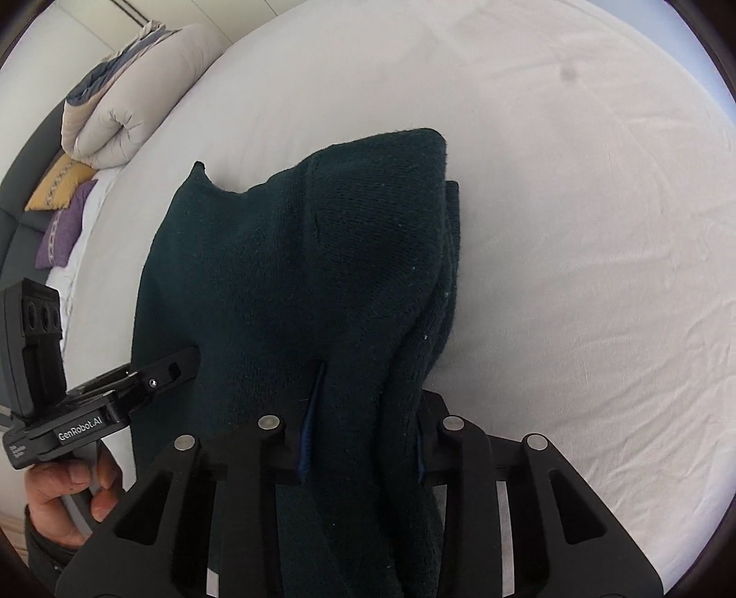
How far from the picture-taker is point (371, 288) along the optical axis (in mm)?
116

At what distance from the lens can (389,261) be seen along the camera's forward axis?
0.11 metres

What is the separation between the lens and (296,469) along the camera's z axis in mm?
68

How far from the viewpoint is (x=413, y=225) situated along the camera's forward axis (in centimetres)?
10.8

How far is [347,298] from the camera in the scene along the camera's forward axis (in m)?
0.12

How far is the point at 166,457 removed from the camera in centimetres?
6.4

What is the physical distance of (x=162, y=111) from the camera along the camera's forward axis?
0.60m

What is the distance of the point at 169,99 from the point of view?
0.60 metres
